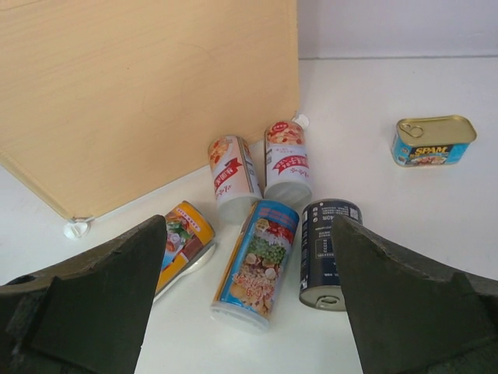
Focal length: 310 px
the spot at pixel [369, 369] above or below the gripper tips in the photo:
below
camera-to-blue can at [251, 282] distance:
31.6 cm
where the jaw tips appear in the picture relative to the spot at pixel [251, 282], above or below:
above
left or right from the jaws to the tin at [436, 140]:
right
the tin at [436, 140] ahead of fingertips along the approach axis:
23.2 cm
